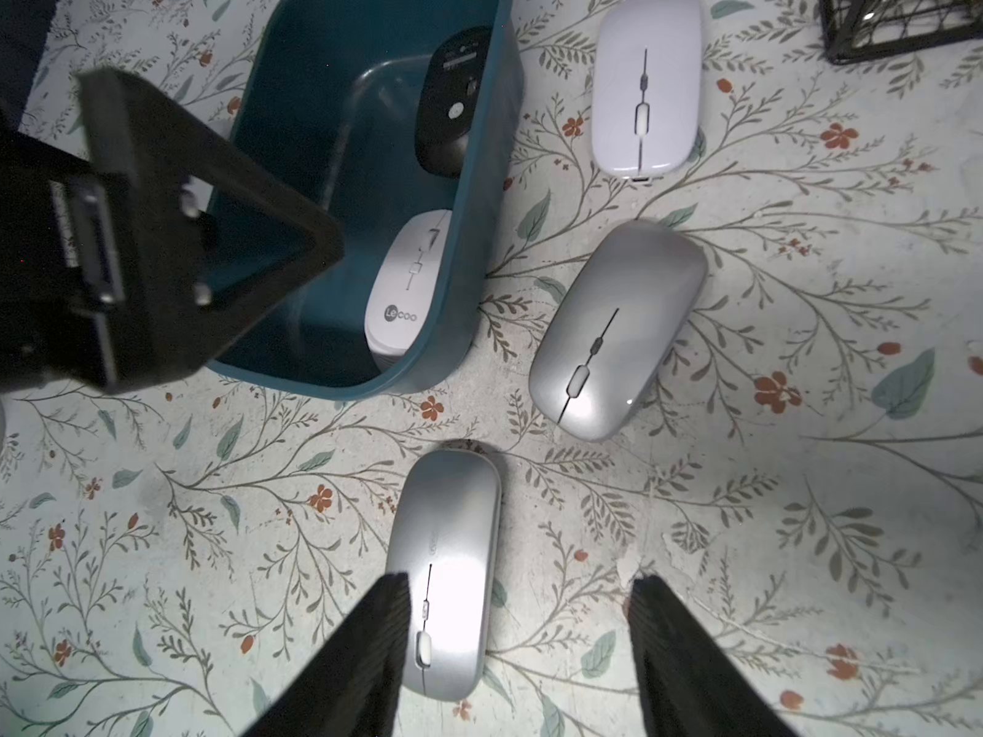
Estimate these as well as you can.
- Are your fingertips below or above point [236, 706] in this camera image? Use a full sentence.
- The fingertips appear above point [236, 706] in the camera image.
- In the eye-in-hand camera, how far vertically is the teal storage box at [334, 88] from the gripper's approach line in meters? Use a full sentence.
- From the hand camera's perspective, the teal storage box is offset from the gripper centerline by 0.120 m up.
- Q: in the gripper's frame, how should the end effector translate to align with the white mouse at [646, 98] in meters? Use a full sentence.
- The alignment correction needed for the white mouse at [646, 98] in the end effector's frame is 0.061 m to the right and 0.107 m up.
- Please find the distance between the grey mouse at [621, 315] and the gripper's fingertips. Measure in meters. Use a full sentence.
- The distance from the fingertips to the grey mouse at [621, 315] is 0.133 m.
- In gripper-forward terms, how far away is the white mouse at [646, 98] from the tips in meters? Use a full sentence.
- In the pointing direction, the distance still to close between the jaws and the white mouse at [646, 98] is 0.192 m.
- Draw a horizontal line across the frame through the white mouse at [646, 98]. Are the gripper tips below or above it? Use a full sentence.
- In the frame, the gripper tips are below the white mouse at [646, 98].
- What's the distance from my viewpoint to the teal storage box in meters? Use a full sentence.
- From the viewpoint of this photo, the teal storage box is 0.297 m away.
